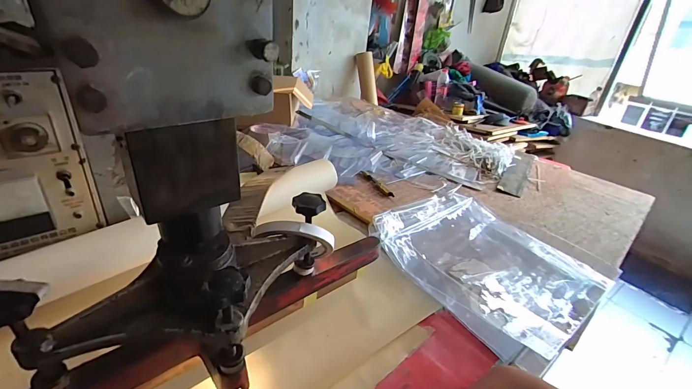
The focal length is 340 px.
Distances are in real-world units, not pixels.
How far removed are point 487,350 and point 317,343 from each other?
22.0 centimetres

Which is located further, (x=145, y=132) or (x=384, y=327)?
(x=384, y=327)

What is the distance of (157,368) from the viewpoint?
319 mm

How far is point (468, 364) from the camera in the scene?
428 millimetres

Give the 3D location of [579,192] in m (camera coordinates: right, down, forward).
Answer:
(0.606, -0.006, 0.889)

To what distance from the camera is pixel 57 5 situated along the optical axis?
0.158 meters

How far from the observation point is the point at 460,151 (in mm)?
1059

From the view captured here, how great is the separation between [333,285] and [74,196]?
1.159 feet

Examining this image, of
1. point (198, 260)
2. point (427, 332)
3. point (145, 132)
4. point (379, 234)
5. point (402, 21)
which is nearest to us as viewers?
point (145, 132)

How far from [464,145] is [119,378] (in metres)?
1.035

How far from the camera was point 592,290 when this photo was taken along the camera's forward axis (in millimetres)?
542

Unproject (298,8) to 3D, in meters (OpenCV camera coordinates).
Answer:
(-0.199, -0.778, 1.434)

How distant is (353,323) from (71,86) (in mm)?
403

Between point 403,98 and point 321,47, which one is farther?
point 403,98

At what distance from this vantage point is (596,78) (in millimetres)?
2091

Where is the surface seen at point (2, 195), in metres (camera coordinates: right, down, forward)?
(-0.384, 0.001, 0.382)

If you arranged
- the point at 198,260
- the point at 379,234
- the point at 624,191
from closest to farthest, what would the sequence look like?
the point at 198,260 < the point at 379,234 < the point at 624,191

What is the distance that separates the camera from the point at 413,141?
111.1 cm

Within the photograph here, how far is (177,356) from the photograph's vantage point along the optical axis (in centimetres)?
32.9

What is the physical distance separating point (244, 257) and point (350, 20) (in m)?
1.532

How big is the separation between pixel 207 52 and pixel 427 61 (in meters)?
2.037

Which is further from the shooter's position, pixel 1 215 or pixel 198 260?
pixel 1 215

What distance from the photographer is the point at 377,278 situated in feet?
1.752
